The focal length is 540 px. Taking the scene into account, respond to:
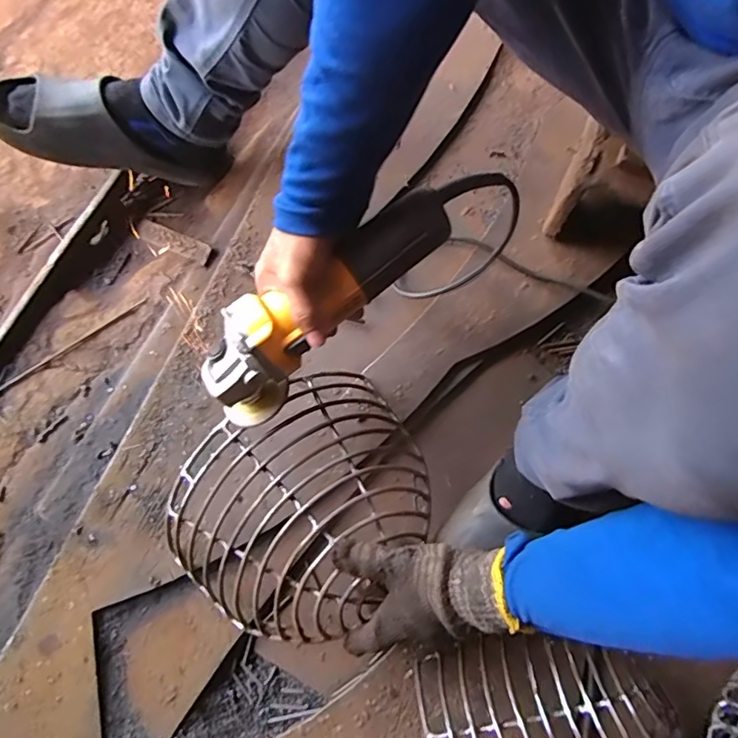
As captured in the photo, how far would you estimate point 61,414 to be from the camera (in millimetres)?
651

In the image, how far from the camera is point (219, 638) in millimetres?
564

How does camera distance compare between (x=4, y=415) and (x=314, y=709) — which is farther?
(x=4, y=415)

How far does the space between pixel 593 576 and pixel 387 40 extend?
362 mm

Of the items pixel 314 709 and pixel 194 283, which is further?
pixel 194 283

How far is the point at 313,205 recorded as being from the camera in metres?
0.426

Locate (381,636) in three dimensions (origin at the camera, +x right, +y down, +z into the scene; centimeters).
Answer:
(1.2, 23.7, 47.8)

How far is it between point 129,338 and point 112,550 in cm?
25.4

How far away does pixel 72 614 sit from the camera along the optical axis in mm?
557

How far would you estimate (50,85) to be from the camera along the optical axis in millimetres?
606

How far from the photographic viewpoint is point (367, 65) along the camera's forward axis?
0.352m

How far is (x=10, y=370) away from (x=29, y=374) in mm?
23

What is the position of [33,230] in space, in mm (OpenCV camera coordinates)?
(-460, -189, 737)

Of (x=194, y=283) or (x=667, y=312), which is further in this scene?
(x=194, y=283)

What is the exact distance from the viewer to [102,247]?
0.715 meters

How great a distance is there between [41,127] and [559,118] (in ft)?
2.043

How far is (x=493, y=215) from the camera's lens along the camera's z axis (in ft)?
2.194

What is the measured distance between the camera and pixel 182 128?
2.035ft

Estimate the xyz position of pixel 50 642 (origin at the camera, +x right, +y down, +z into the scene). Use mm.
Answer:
(-325, 279, 548)

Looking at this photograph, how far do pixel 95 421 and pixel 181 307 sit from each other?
0.168m

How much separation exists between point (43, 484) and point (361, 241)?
471mm

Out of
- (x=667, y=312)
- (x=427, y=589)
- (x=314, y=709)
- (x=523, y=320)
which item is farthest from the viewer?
(x=523, y=320)

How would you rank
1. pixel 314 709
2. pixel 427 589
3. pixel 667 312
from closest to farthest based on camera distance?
pixel 667 312
pixel 427 589
pixel 314 709
